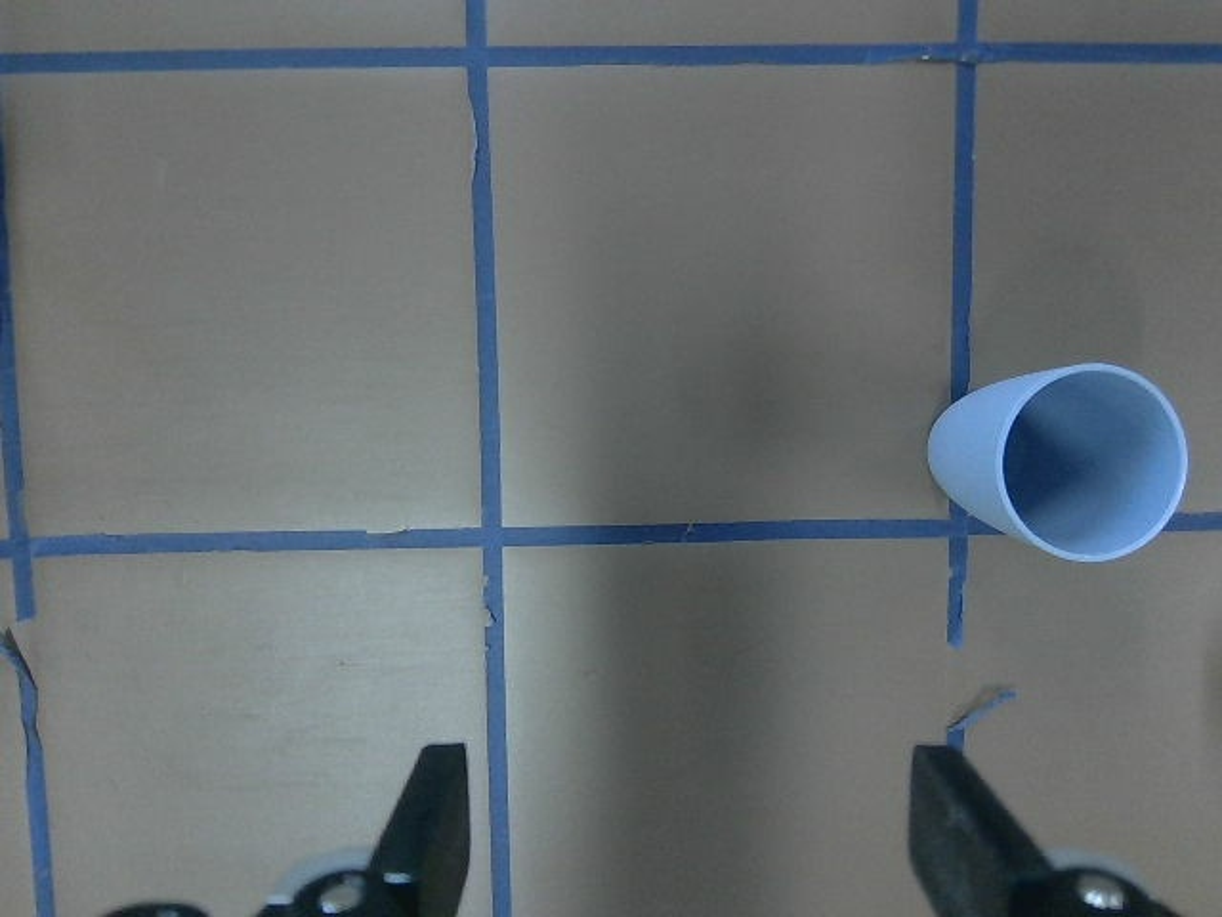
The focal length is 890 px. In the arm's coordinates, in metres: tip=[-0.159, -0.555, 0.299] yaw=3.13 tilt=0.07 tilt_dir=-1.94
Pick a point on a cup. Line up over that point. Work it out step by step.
Cup: at (1066, 457)
Where the gripper would land: (631, 544)
Offset right in the picture ≈ 0.213 m
Offset up in the picture ≈ 0.041 m
Picture right, in the arm's axes = (cos(yaw), sin(yaw)) = (cos(3.13), sin(3.13)) = (-1.000, 0.012)
Picture up, in the arm's axes = (-sin(yaw), cos(yaw)) = (-0.012, -1.000)
Move = offset right · picture right + offset up · picture up = 0.213 · (-1.000, 0.012) + 0.041 · (-0.012, -1.000) = (-0.213, -0.038) m
Goal = tip + move = (-0.159, -0.555) + (-0.213, -0.038) = (-0.372, -0.593) m
Distance to move = √((-0.213)² + (-0.038)²) = 0.216 m
Lined up before the move (within 0.02 m)? 0.216 ≥ 0.02, so no
